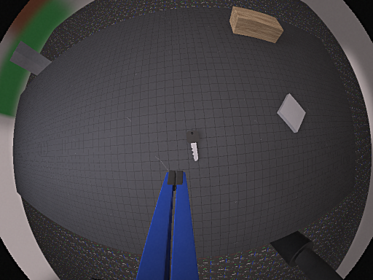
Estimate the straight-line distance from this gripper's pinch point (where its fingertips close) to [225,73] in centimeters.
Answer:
19.7

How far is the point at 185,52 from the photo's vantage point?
0.724 feet

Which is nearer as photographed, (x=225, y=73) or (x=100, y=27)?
(x=225, y=73)

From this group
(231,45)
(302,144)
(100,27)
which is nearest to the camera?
(302,144)

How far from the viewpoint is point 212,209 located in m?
0.192

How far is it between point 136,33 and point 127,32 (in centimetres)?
3.6

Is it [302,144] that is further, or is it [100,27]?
[100,27]

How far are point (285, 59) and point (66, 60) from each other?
2.170ft

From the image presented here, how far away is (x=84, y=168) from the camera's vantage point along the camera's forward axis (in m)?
0.211

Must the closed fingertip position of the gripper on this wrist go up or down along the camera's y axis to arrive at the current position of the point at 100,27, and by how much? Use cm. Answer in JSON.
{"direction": "up", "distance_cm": 183.5}

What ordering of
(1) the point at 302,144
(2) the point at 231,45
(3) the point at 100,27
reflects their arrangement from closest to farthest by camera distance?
(1) the point at 302,144 → (2) the point at 231,45 → (3) the point at 100,27

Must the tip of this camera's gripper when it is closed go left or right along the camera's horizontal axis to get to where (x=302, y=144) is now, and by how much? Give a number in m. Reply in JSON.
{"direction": "right", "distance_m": 0.243}

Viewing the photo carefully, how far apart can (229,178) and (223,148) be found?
50 millimetres

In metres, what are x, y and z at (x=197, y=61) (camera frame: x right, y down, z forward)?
(0.021, -0.149, 0.217)

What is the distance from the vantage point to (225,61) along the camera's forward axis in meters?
0.215

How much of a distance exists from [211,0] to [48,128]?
242.5 cm

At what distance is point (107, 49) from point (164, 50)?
0.553 ft

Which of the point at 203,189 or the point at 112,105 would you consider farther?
the point at 112,105

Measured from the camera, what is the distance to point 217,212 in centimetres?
19.1

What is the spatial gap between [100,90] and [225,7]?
2147 millimetres

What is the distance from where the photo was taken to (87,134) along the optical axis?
21.7 cm

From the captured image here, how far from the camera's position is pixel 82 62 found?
0.792 feet

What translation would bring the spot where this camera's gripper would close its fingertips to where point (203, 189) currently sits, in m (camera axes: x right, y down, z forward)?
(0.037, 0.046, 0.076)

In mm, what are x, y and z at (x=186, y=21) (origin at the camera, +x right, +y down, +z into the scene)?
(-1, -296, 232)

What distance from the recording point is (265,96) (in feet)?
0.670

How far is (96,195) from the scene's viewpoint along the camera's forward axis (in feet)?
0.673

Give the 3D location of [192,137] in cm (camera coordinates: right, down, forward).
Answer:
(0.8, -0.3, 20.1)
